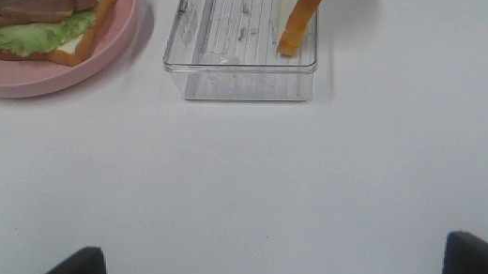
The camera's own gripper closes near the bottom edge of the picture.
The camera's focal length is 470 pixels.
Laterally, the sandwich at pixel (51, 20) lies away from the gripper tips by 199 mm to the left.
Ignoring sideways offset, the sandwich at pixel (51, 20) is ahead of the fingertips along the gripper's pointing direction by 373 mm.
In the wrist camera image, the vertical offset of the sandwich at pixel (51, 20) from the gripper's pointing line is 27 mm up.
